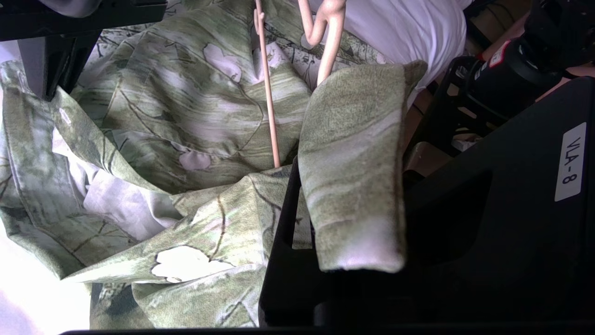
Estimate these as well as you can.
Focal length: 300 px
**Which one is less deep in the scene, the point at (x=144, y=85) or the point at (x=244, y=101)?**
The point at (x=144, y=85)

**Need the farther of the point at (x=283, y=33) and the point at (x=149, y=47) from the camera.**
The point at (x=283, y=33)

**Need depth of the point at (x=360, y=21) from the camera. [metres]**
0.413 m

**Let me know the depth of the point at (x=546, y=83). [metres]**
0.368 m

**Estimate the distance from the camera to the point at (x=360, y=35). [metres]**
0.406 m

